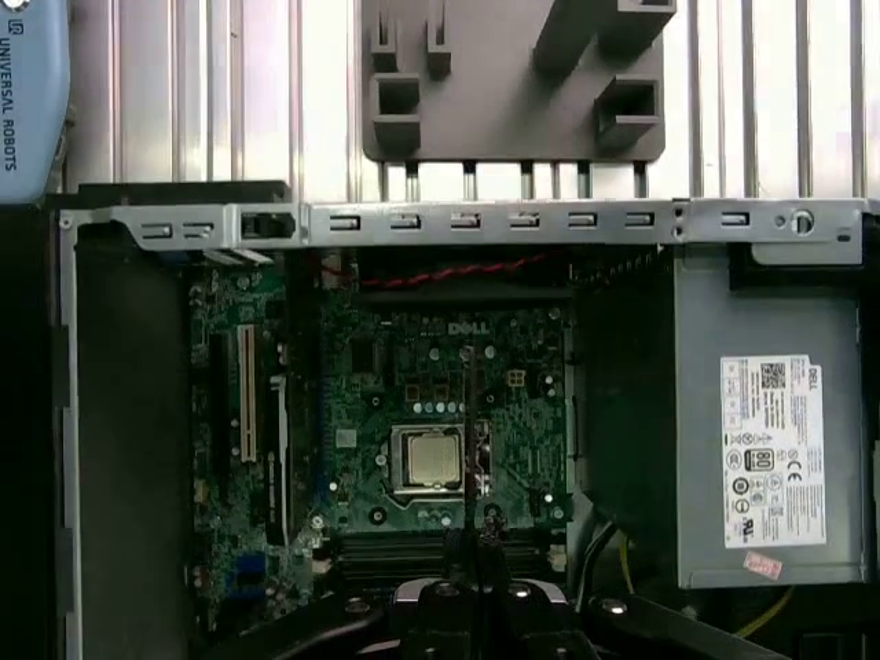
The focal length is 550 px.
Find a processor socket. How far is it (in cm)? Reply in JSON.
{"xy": [426, 450], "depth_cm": 35.3}
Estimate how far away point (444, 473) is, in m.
0.353
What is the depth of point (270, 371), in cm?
34.9
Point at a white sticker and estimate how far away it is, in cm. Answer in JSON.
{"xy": [772, 392], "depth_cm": 22.1}
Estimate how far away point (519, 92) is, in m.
0.366
